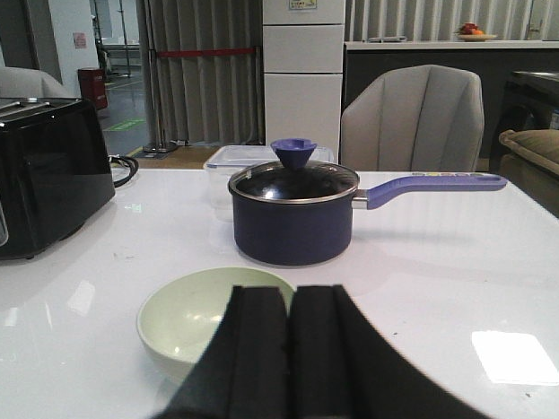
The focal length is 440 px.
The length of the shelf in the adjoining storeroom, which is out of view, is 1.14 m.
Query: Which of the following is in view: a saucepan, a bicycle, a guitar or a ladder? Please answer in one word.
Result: Saucepan
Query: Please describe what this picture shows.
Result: The picture shows a white table holding a pale bowl, a dark blue lidded saucepan, a clear plastic container and a black appliance, with grey chairs and a curtain in the background.
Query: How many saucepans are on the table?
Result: There is one saucepan on the table.
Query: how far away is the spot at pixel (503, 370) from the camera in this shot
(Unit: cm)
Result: 38.2cm
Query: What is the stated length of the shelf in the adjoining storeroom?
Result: The stated length of the shelf is 1.14 m.
